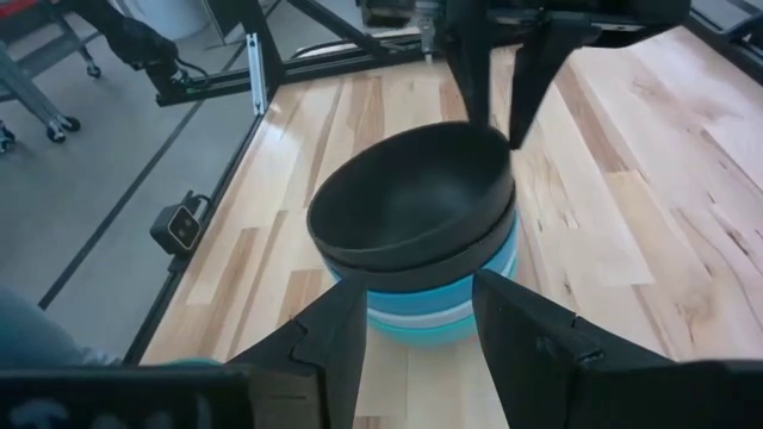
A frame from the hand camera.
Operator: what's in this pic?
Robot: A wrist-camera view of a stack of dark and blue-toned bowls on a light wood tabletop, with black gripper fingers in the foreground and another gripper reaching in at the top bowl.
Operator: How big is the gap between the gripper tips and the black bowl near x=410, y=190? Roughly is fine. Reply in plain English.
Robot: That's about 21cm.
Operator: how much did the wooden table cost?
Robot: Can't tell its price from a photo.
